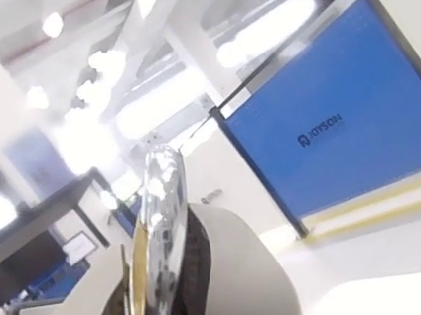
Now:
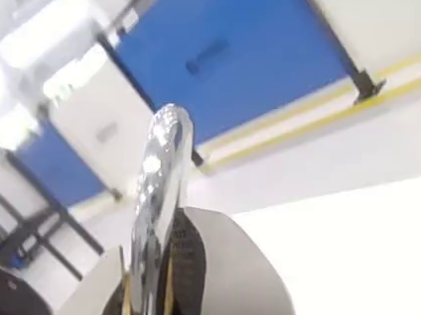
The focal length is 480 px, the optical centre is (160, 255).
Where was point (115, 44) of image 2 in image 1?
[228, 117]
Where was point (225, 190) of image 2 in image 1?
[331, 261]
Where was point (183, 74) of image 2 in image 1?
[294, 146]
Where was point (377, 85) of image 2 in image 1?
out of view
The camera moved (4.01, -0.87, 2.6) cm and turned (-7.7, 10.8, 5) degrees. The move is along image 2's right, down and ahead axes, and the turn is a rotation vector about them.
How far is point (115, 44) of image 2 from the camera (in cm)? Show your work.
Match in image 1: (228, 117)
Lens distortion: small
Corrected for the turn = (228, 117) rotated by (7.7, -10.8, -5) degrees = (122, 43)
Disparity in x = 122 - 115 = 7 px, too small to triangulate
Estimated depth: about 335.3 cm
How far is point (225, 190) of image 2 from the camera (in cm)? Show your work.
Match in image 1: (331, 261)
Lens distortion: small
Corrected for the turn = (331, 261) rotated by (7.7, -10.8, -5) degrees = (233, 187)
Disparity in x = 233 - 225 = 8 px, too small to triangulate
Estimated depth: about 288.1 cm
